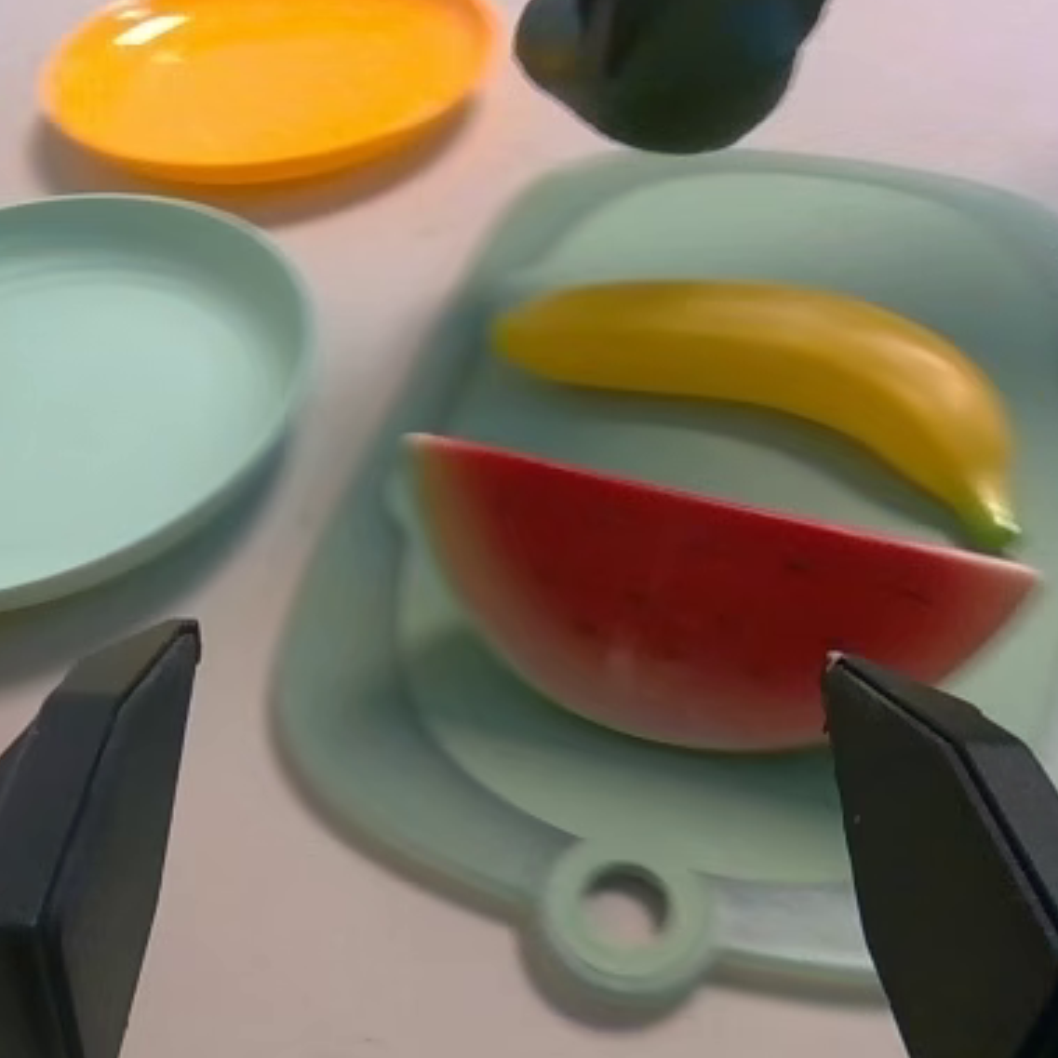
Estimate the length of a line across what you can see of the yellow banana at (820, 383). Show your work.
Actual size ≈ 13.7 cm
Endpoints: (573, 288), (1008, 456)
Size in the image = sqrt((1008 - 573)^2 + (456 - 288)^2) = 466 px
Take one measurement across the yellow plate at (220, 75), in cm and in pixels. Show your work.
Actual size ≈ 20.7 cm
Endpoints: (42, 95), (492, 45)
Size in the image = sqrt((492 - 42)^2 + (95 - 45)^2) = 453 px
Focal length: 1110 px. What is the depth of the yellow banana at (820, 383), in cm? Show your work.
Distance = focal length * actual size / size in the image = 1110 * 13.7 / 466 = 32.6 cm
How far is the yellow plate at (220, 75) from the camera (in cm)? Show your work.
Distance = focal length * actual size / size in the image = 1110 * 20.7 / 453 = 50.7 cm
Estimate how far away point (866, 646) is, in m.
0.227
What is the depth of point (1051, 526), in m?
0.302
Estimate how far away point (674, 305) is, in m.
0.339
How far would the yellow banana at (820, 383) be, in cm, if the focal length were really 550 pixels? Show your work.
Distance = focal length * actual size / size in the image = 550 * 13.7 / 466 = 16.2 cm
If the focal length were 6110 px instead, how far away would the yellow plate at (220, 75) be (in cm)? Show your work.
Distance = focal length * actual size / size in the image = 6110 * 20.7 / 453 = 279.2 cm
